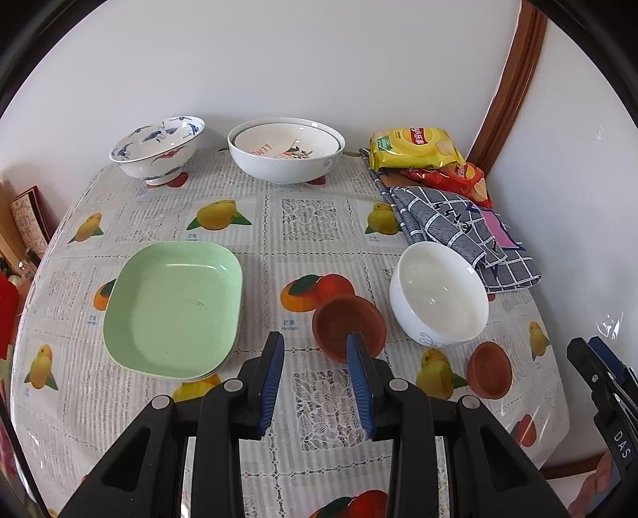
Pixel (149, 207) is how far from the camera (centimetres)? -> About 31.0 cm.
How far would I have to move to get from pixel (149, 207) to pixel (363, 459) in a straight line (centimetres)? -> About 43.2 cm.
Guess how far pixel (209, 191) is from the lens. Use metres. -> About 0.344 m.
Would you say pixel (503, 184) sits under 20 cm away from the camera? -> No.
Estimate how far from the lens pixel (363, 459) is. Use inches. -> About 6.9 in.
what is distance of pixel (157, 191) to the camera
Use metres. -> About 0.335 m.
